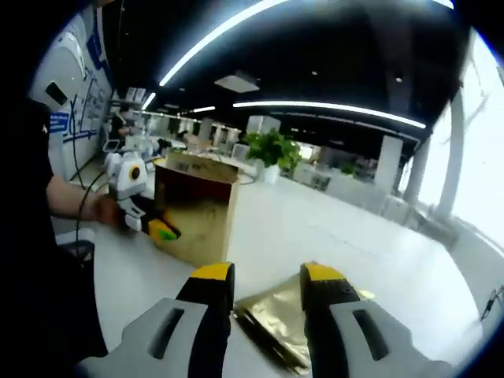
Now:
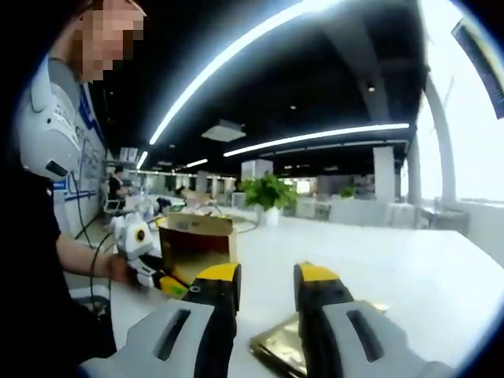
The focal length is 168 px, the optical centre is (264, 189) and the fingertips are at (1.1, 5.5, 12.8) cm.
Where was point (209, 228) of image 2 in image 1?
[211, 173]
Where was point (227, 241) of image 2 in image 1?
[229, 189]
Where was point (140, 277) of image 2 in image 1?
[128, 219]
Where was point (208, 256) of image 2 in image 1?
[205, 203]
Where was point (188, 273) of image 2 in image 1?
[180, 218]
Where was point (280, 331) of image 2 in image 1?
[269, 299]
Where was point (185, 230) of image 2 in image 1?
[184, 171]
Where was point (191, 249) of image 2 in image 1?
[188, 193]
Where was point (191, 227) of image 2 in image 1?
[192, 169]
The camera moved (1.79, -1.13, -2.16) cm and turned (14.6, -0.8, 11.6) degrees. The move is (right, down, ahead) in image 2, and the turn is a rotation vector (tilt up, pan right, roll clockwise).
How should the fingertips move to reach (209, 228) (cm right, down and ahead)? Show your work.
Match in image 1: (211, 173)
Lens distortion: small
Corrected for the turn = (211, 173) rotated by (-14.6, 0.8, -11.6) degrees = (215, 227)
Disparity in x = 215 − 209 = 6 px, too small to triangulate
Depth by eye ≈ 24.7 cm
Right of the camera ≈ -8.6 cm
Down from the camera ≈ 6.2 cm
Offset = (right, down, depth) − fingertips = (-8.6, 6.2, 24.7) − (1.1, 5.5, 12.8) = (-9.7, 0.7, 11.9) cm
Between the fingers? no
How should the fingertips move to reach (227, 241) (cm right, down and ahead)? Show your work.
Match in image 1: (229, 189)
Lens distortion: small
Corrected for the turn = (229, 189) rotated by (-14.6, 0.8, -11.6) degrees = (235, 240)
Disparity in x = 235 − 227 = 8 px, too small to triangulate
Depth by eye ≈ 21.4 cm
Right of the camera ≈ -5.1 cm
Down from the camera ≈ 7.0 cm
Offset = (right, down, depth) − fingertips = (-5.1, 7.0, 21.4) − (1.1, 5.5, 12.8) = (-6.2, 1.5, 8.6) cm
Between the fingers? no
